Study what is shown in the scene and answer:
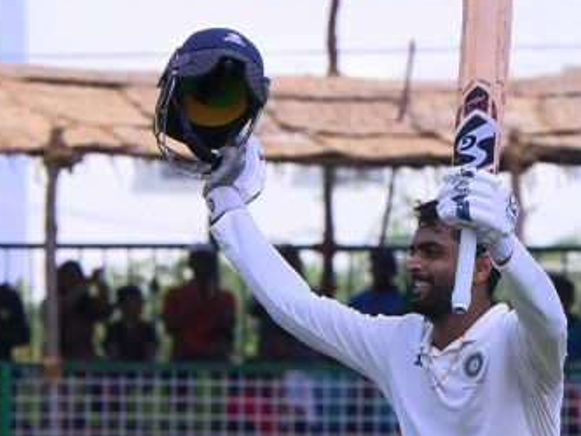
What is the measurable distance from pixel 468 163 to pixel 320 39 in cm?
4771

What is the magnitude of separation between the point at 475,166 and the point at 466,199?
0.45m

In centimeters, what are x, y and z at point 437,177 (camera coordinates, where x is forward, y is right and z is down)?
(1784, 95, -27)

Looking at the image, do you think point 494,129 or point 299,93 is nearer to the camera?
point 494,129

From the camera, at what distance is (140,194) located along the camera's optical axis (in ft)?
191

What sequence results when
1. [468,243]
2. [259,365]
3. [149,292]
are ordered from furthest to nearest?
[149,292], [259,365], [468,243]

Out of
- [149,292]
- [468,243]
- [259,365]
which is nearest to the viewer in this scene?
[468,243]

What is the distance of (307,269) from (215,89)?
37.3ft

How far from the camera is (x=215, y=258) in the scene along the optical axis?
16026 millimetres

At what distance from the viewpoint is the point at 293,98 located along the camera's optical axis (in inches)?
594

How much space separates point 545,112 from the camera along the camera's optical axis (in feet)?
48.2

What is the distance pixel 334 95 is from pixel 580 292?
226 cm

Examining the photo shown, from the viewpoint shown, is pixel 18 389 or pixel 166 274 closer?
pixel 18 389

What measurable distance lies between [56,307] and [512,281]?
7.56 m

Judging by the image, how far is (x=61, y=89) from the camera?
15.2 meters

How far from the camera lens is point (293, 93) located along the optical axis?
15148 mm

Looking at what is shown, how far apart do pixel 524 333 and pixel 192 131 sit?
111 cm

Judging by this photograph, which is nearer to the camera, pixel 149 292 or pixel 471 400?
pixel 471 400

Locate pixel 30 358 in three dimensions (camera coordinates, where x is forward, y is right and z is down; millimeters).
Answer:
(16564, -1557, 842)

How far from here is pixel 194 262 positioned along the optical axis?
15.8 meters

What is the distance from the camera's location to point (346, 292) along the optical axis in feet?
56.5

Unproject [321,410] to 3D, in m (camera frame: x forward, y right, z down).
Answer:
(13.76, 0.16, 0.96)

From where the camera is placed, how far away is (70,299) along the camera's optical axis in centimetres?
1585
